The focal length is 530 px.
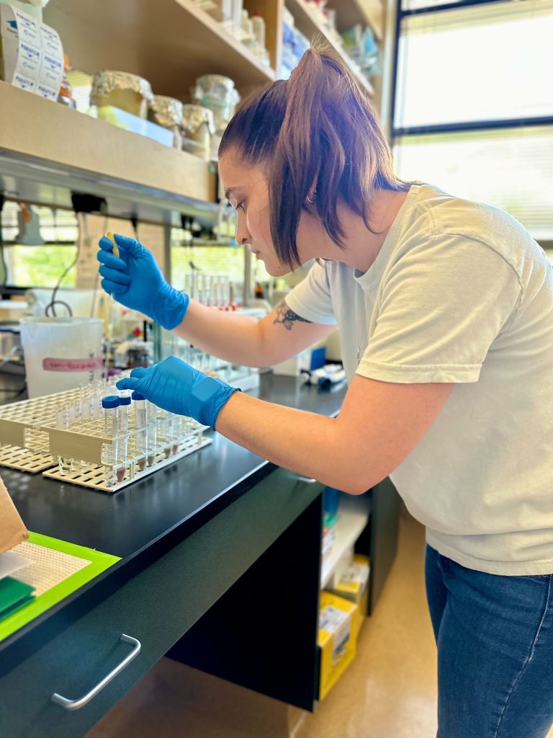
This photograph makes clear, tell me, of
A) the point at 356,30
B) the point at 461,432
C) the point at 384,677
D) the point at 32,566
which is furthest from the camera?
the point at 356,30

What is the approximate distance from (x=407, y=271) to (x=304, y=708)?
1.33m

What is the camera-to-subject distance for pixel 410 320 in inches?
24.7

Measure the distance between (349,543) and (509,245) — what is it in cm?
125

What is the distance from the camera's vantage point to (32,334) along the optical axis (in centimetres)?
120

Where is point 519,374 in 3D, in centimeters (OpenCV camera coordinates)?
(34, 1, 74)

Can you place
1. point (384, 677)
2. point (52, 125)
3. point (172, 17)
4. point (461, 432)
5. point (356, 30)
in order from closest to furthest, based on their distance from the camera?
point (461, 432) < point (52, 125) < point (172, 17) < point (384, 677) < point (356, 30)

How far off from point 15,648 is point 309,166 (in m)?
0.64

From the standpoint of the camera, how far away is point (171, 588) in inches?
29.0

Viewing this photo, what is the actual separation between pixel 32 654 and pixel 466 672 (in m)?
0.64

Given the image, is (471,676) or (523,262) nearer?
(523,262)

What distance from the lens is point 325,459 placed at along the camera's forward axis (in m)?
0.65

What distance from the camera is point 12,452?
0.92m

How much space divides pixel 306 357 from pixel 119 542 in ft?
3.93

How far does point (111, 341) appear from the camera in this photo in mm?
1646

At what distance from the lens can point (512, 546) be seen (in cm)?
77

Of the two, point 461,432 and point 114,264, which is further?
point 114,264

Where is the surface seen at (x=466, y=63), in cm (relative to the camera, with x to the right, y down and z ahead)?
(97, -156, 269)

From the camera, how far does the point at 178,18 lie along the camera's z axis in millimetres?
1222

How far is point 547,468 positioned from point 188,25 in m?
1.24

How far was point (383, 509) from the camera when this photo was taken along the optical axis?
76.0 inches

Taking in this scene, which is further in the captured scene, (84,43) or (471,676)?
(84,43)

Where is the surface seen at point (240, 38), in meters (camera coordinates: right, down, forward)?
(-0.10, -0.92, 1.46)
